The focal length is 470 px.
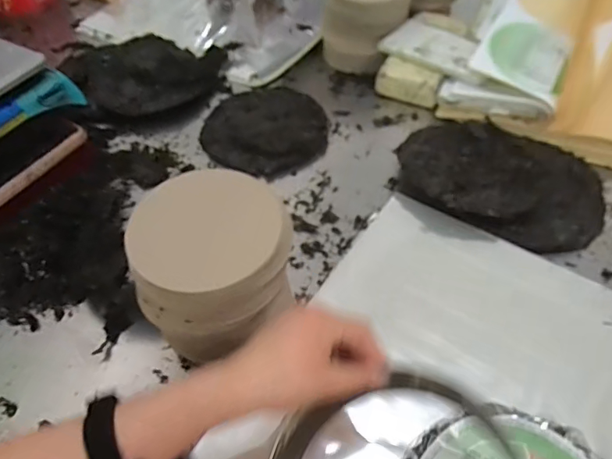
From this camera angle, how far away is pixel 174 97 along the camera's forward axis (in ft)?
2.548

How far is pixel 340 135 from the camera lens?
2.393 ft

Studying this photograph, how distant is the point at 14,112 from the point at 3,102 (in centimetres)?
2.0

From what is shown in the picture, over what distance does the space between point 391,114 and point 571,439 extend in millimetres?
528

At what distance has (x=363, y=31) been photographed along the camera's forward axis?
78.6cm

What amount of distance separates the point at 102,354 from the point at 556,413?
48.0 cm

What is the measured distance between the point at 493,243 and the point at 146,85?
1.949 ft

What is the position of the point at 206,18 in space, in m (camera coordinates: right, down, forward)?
(-0.189, -0.402, 0.894)

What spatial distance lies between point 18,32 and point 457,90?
87.0 cm

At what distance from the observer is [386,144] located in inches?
28.31

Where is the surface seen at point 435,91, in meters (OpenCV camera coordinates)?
(0.204, -0.218, 0.740)

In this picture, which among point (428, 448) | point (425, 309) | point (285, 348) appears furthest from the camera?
point (425, 309)

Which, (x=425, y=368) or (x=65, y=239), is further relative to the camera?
(x=65, y=239)

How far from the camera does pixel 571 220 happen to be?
1.950 ft

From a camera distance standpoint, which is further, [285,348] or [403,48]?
[403,48]

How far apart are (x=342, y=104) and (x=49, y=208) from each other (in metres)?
0.465

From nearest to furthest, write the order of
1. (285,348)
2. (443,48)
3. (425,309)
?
(285,348), (425,309), (443,48)

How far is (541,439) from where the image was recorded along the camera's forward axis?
37.6 centimetres

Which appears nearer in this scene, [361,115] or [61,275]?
[61,275]

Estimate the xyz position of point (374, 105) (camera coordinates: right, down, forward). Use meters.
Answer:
(0.113, -0.204, 0.772)

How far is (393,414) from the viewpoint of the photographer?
2.419 ft

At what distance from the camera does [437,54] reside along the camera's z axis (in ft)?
2.427

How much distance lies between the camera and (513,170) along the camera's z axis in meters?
0.613
